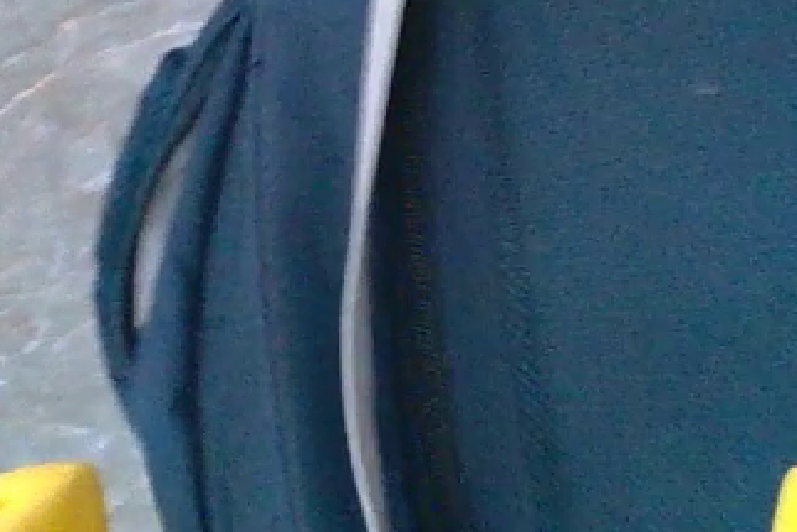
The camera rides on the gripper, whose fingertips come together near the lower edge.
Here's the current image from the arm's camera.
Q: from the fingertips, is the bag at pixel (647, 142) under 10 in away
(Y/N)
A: Y.
